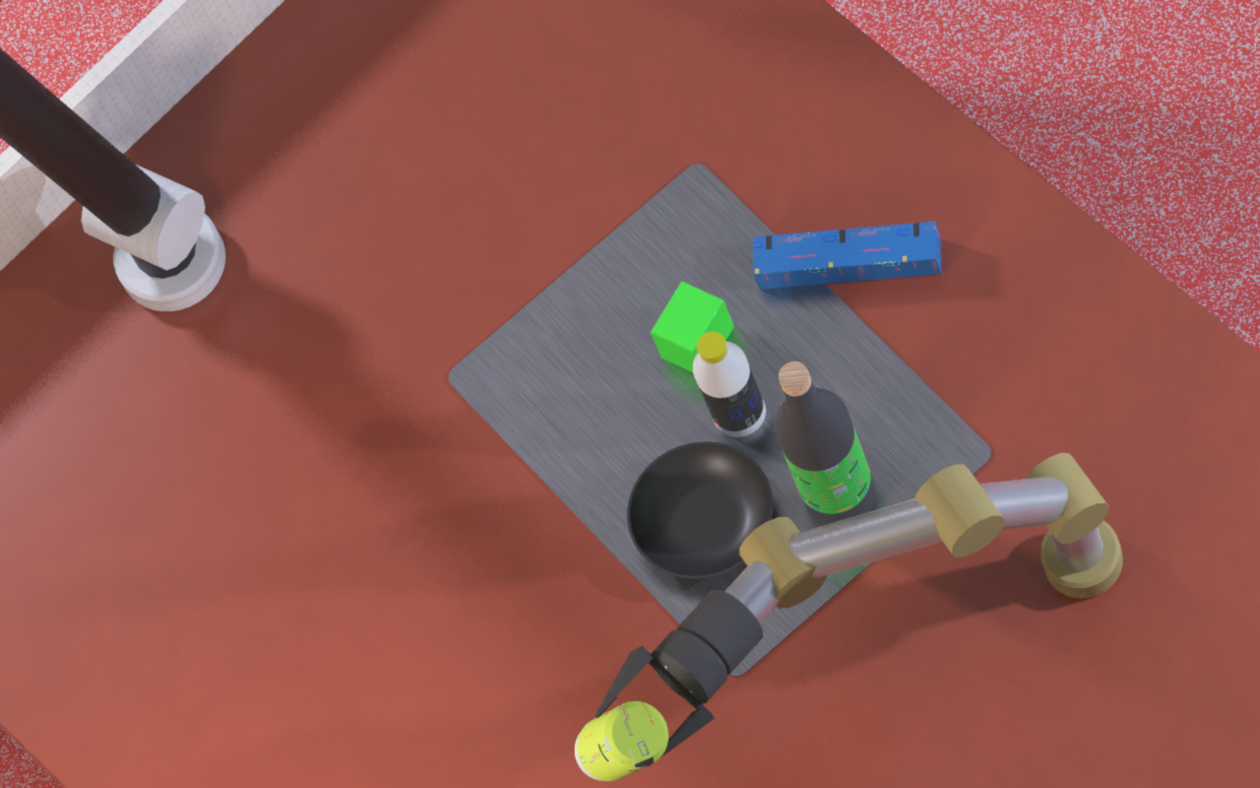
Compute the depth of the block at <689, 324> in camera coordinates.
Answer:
Close to 5.65 m.
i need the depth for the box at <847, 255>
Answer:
It's roughly 5.68 m from the lens.
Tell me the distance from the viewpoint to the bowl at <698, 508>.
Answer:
I'd say 5.63 m.
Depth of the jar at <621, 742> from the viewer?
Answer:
It's about 5.20 m away.
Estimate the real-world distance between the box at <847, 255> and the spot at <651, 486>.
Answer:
Looks like 0.32 m.
